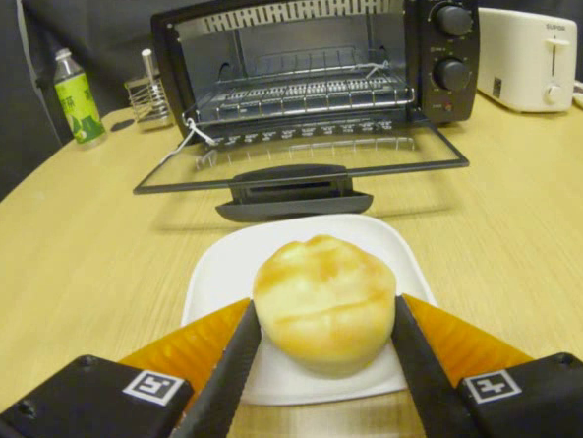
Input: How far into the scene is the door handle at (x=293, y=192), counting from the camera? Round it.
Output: 22 cm.
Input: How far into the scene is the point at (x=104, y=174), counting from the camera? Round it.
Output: 38 cm.
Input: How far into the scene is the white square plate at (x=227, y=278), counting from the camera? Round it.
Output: 20 cm.
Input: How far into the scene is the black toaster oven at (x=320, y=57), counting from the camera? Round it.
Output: 46 cm.
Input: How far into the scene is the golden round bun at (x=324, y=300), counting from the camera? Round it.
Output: 12 cm.
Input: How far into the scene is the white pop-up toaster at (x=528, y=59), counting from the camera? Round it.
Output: 26 cm.
